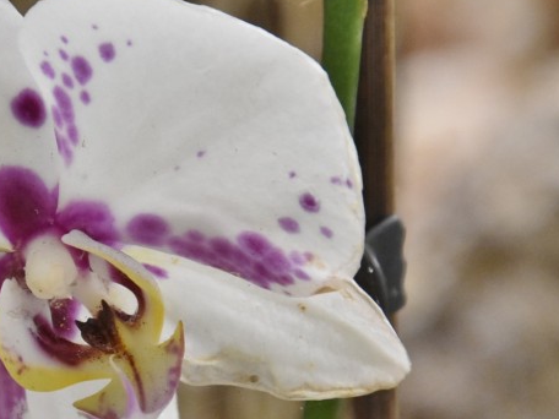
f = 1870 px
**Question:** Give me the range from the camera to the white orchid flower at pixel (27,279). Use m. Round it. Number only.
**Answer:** 0.22

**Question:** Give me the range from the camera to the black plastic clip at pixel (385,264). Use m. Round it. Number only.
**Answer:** 0.25

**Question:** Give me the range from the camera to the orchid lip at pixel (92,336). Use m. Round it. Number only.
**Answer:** 0.22

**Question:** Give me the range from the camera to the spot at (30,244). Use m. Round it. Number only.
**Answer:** 0.23

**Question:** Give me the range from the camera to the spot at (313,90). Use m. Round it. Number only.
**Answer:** 0.22

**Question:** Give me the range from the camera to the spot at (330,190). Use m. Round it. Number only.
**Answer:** 0.22

